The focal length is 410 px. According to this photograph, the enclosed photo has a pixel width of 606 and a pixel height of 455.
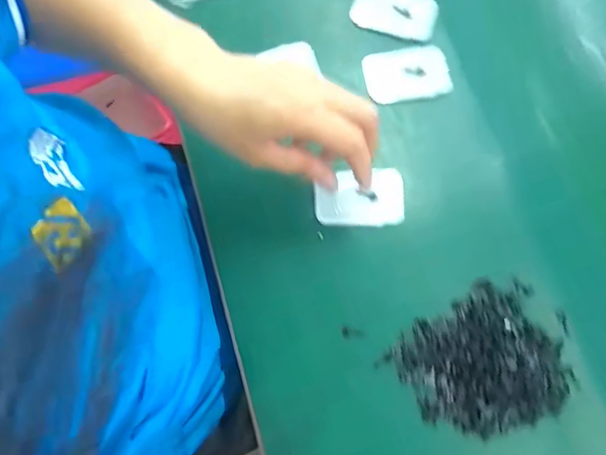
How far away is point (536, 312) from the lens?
0.316 m

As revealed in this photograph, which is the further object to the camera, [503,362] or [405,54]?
[405,54]

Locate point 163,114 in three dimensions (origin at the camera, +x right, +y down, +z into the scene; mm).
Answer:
(-309, -250, 918)

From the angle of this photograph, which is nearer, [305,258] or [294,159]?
[294,159]

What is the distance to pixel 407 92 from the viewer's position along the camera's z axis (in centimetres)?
35.7

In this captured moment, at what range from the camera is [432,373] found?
305 mm

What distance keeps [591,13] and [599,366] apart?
34.0 cm

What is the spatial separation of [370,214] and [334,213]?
0.094ft

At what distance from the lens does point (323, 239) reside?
333mm

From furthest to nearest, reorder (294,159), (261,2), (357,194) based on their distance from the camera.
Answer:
1. (261,2)
2. (357,194)
3. (294,159)

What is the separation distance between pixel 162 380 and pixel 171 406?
25mm

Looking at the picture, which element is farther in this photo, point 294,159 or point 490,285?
point 490,285

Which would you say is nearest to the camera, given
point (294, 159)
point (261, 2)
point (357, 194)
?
point (294, 159)

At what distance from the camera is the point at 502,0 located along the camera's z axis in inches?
14.81

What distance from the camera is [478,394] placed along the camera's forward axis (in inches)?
11.60

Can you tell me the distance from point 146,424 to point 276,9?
0.363 m

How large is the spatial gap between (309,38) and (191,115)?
0.631ft

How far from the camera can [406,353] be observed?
12.26 inches

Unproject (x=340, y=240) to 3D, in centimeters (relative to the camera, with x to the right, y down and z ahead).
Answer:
(3.1, 1.0, 33.7)

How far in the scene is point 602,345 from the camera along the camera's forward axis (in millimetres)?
417

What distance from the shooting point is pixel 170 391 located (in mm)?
310

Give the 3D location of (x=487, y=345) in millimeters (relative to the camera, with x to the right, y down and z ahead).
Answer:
(134, 85, 300)

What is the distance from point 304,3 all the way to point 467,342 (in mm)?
322
